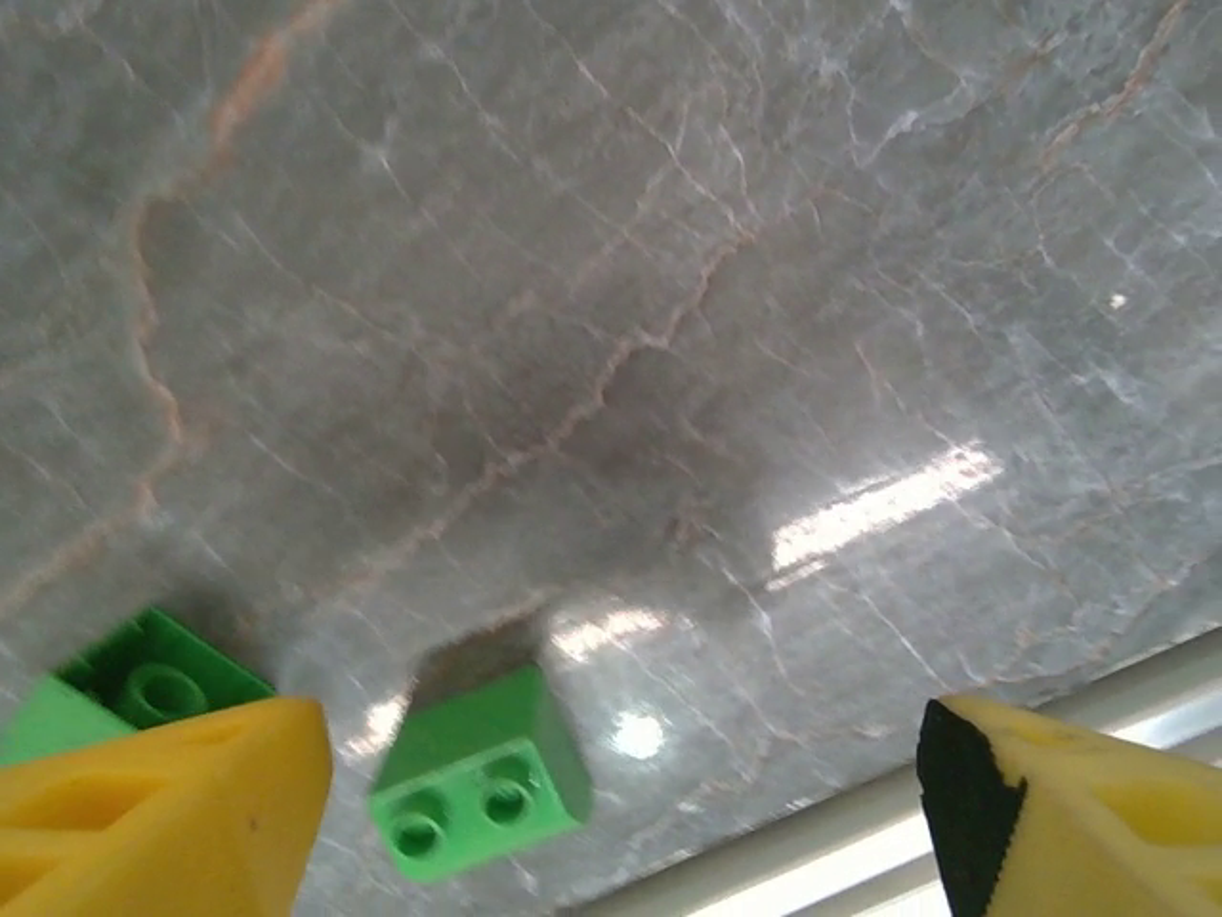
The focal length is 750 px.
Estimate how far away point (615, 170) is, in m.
0.14
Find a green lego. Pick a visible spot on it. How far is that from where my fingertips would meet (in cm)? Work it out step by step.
Where the fingertips would meet: at (611, 738), depth ≈ 9.4 cm
Green lego: at (482, 778), depth ≈ 12.6 cm
Forward = object depth - fingertip depth = 12.6 - 9.4 = 3.2 cm
Right of the fingertips ≈ -2.1 cm
Down from the fingertips ≈ 1.9 cm
Total distance = √(forward² + right² + down²) = √(3.2² + (-2.1)² + 1.9²) = 4.3 cm
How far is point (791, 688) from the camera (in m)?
0.16
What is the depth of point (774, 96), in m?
0.14
